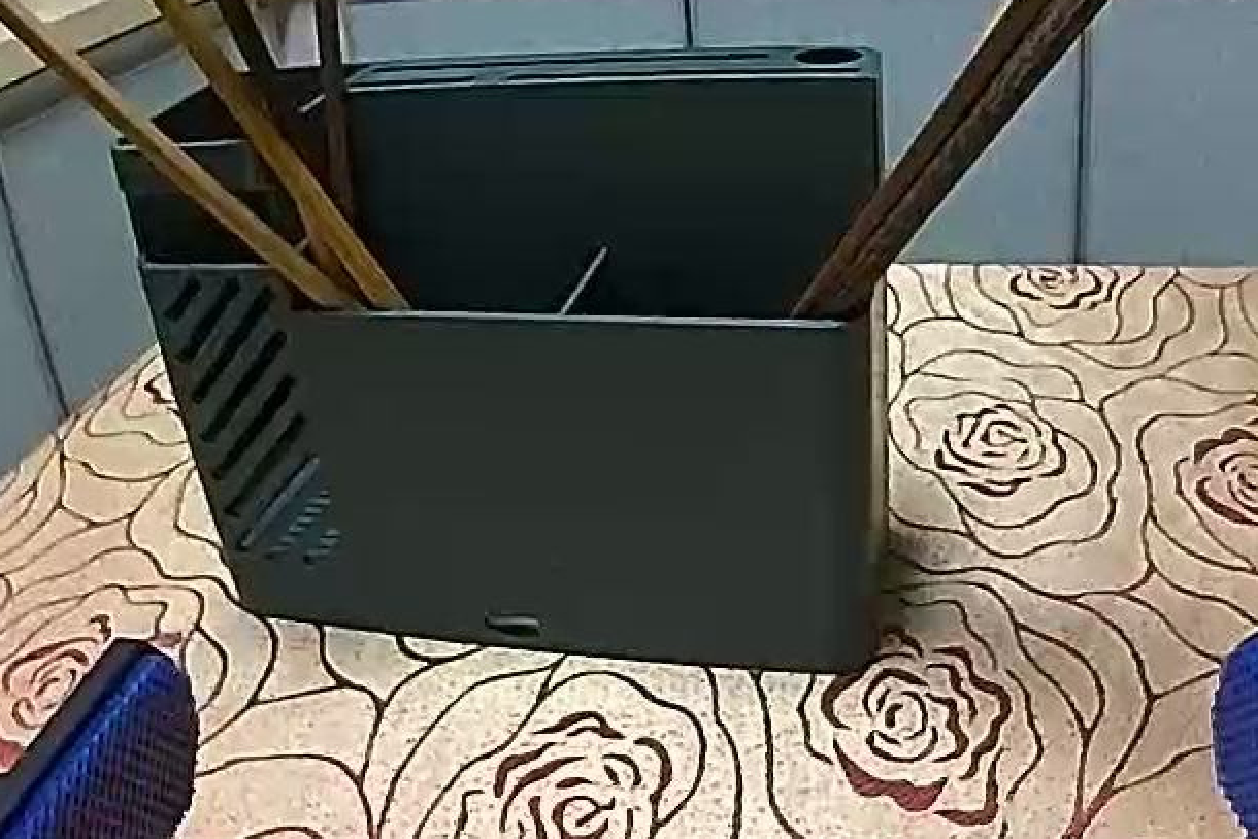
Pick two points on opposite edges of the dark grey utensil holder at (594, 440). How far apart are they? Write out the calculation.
Actual span: about 17.2 cm
Edge pixels: (495, 60), (505, 641)
Span in the image = sqrt((505 - 495)^2 + (641 - 60)^2) = 581 px
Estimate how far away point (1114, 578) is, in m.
0.379
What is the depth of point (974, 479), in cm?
43.7
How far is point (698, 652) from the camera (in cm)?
35.9
